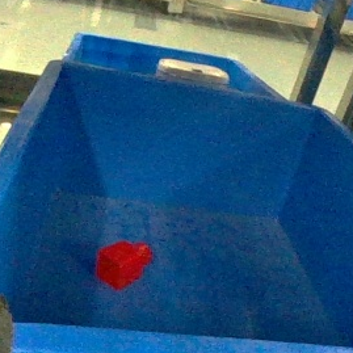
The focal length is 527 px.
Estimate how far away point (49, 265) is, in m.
0.55
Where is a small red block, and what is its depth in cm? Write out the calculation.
Position in the image: (125, 262)
Edges: (105, 284), (133, 243)
Apparent size = √((133 − 105)² + (284 − 243)²) = 50 px
Real size ≈ 5.1 cm
Depth = focal length × real size ÷ apparent size = 527 × 5.1 ÷ 50 = 53.8 cm
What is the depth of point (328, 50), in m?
1.03
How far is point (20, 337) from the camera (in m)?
0.21
